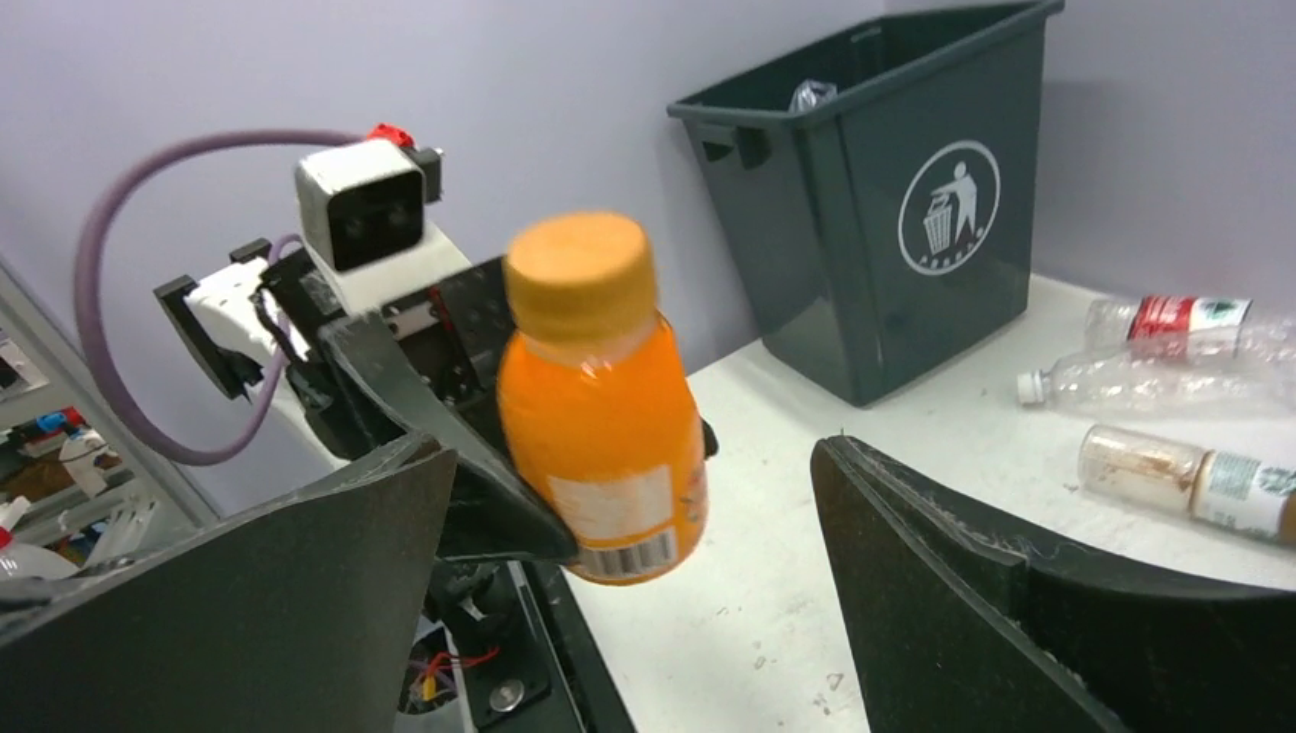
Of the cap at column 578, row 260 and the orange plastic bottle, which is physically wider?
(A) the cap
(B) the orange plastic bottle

B

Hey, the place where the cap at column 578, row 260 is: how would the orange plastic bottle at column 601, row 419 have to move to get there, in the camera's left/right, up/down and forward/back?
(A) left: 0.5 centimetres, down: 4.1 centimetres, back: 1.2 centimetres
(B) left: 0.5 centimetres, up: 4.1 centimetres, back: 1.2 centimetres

B

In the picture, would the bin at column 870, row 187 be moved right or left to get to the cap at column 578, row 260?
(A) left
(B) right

A

